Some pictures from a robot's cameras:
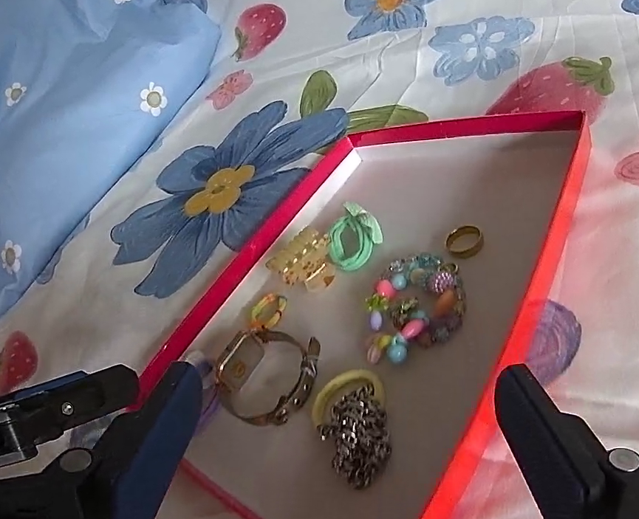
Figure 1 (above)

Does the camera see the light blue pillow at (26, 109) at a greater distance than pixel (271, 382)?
Yes.
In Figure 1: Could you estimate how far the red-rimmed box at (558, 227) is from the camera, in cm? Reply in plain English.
The distance between the lens and the red-rimmed box at (558, 227) is 19.6 cm.
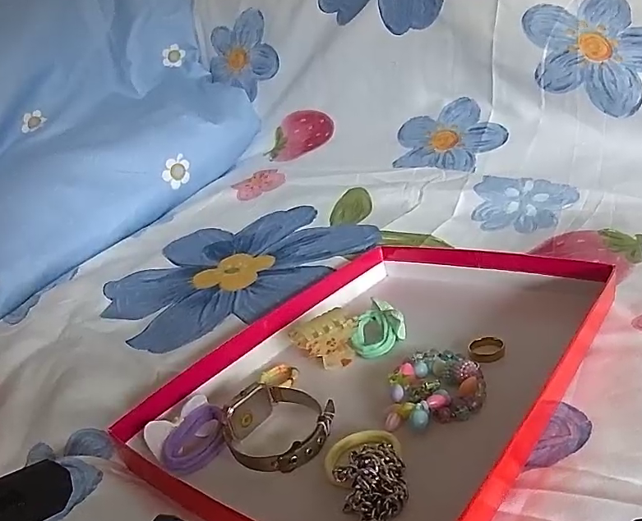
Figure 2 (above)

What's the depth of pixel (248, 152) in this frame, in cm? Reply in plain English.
The distance from the camera to pixel (248, 152) is 82.9 cm.
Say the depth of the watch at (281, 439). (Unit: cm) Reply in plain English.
The depth of the watch at (281, 439) is 26.1 cm.
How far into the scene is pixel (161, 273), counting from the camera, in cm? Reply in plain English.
The distance from the camera to pixel (161, 273) is 54.5 cm.
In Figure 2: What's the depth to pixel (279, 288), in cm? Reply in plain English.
Seen from the camera, pixel (279, 288) lies at a depth of 44.4 cm.
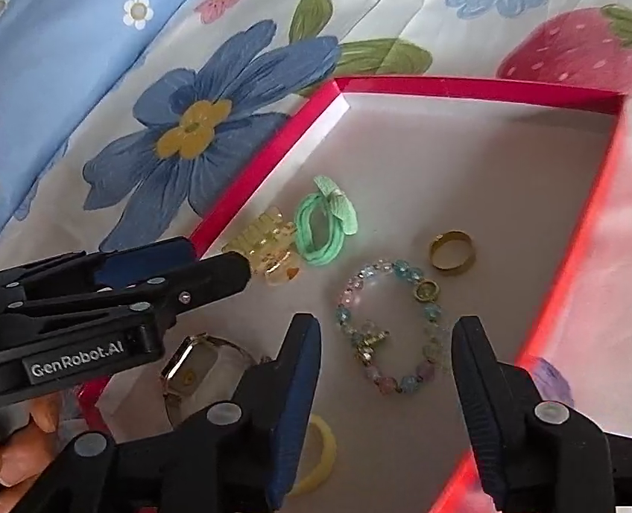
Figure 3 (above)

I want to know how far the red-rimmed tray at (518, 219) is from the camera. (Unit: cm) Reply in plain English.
The red-rimmed tray at (518, 219) lies at roughly 20.2 cm from the camera.
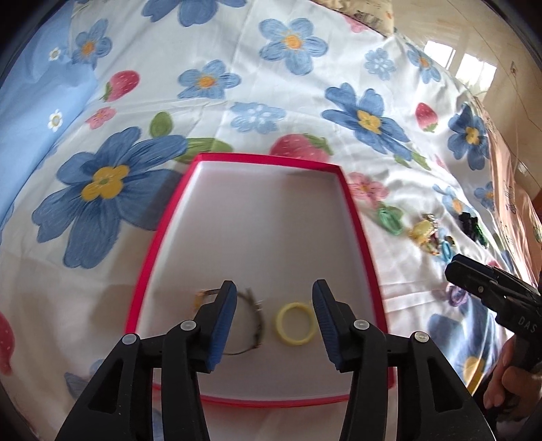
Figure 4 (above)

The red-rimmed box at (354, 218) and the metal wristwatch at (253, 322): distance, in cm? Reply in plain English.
As the crow flies, the red-rimmed box at (354, 218) to the metal wristwatch at (253, 322) is 16.0 cm.
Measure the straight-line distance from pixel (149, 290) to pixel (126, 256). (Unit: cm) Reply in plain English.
A straight line from pixel (149, 290) to pixel (126, 256) would be 5.2 cm long.
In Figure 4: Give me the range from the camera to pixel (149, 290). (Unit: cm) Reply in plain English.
The camera is separated from pixel (149, 290) by 16.1 cm.
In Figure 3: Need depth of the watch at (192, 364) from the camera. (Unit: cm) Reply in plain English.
The watch at (192, 364) appears at a camera distance of 23.8 cm.
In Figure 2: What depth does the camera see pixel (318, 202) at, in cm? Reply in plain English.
From the lens, pixel (318, 202) is about 62.4 cm away.
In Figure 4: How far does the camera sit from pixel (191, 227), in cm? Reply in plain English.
The camera sees pixel (191, 227) at a depth of 22.4 cm.
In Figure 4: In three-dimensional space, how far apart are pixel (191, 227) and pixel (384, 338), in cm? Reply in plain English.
The actual distance between pixel (191, 227) and pixel (384, 338) is close to 21.4 cm.
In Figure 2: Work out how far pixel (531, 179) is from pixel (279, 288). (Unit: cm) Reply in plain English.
Straight-line distance, pixel (531, 179) to pixel (279, 288): 31.0 cm.
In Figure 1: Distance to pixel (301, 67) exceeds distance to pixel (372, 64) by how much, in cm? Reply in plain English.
The offset in depth of pixel (301, 67) relative to pixel (372, 64) is 7.7 cm.
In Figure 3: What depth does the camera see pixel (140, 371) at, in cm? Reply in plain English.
Pixel (140, 371) is at a depth of 26.6 cm.
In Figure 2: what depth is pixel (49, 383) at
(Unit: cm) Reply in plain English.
Pixel (49, 383) sits 38.0 cm from the camera.
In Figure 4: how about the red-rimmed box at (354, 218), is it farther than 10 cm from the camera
Yes.
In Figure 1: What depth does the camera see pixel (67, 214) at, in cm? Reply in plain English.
Pixel (67, 214) appears at a camera distance of 57.4 cm.
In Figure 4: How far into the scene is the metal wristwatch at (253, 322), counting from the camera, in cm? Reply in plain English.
The range from the camera to the metal wristwatch at (253, 322) is 16.7 cm.
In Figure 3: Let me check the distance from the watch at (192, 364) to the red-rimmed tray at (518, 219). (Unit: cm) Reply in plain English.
The watch at (192, 364) and the red-rimmed tray at (518, 219) sit about 18.3 cm from each other.
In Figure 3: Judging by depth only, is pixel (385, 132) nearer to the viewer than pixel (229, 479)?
No.
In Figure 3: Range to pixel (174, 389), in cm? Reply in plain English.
In camera coordinates, pixel (174, 389) has a depth of 23.3 cm.
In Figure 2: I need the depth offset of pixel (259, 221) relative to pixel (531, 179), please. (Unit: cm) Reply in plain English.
The extra depth of pixel (259, 221) over pixel (531, 179) is 8.4 cm.
